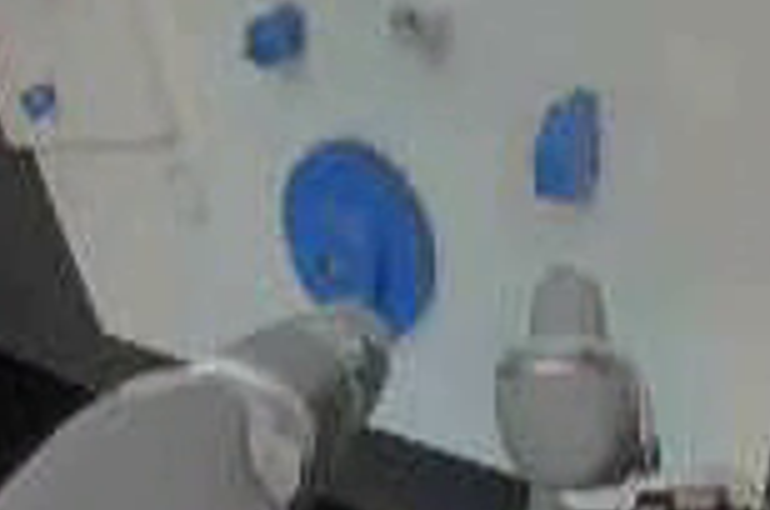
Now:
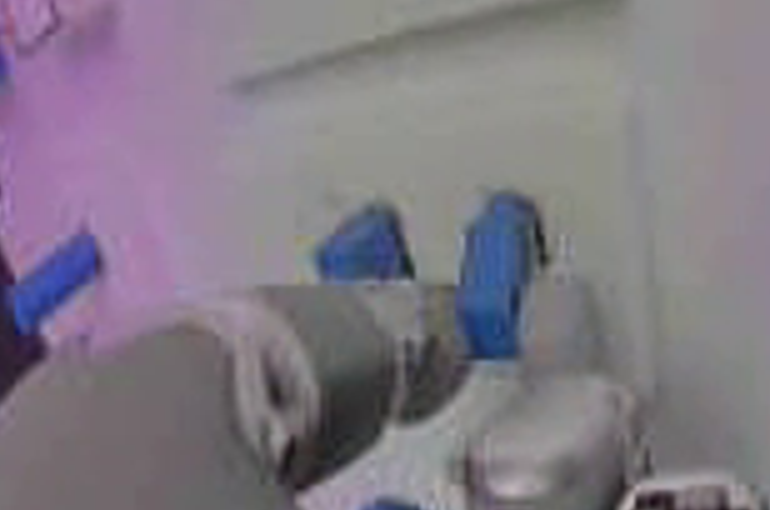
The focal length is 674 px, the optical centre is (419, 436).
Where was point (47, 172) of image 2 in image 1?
out of view
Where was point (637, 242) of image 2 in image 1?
out of view
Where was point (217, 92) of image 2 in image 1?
out of view
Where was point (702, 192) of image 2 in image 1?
out of view
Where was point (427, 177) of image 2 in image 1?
out of view
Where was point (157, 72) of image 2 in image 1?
out of view
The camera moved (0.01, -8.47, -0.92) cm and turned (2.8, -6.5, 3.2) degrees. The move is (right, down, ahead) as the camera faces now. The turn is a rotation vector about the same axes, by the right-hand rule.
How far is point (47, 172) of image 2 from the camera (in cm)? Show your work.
Same point in image 1: out of view, so can't triangulate
Depth by eye ≈ 24.7 cm
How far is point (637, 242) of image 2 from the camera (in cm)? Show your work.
Same point in image 1: out of view, so can't triangulate
Depth by eye ≈ 12.2 cm
